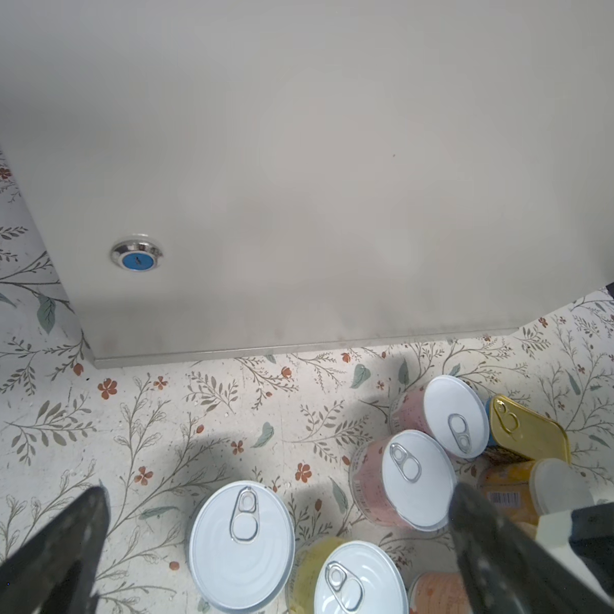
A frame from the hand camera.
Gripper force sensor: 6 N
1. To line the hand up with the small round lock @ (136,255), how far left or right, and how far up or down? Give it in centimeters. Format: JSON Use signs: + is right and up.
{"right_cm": -7.2, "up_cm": 2.9}
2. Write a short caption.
Pull-tab cans sit on a floral surface beside a pale panel with a lock.
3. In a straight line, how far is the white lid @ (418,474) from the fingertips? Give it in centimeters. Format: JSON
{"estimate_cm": 25.9}
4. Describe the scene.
A robot's wrist or hand-held gripper looks down at a surface with a floral pattern of leaves and small orange-red flowers. A plain pale panel with a round, blue-centred lock fills the upper part of the view. Several cans and containers, most with pale pull-tab lids and one gold-coloured tin, are grouped toward the lower right.
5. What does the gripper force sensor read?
The gripper force sensor reads 6 N.
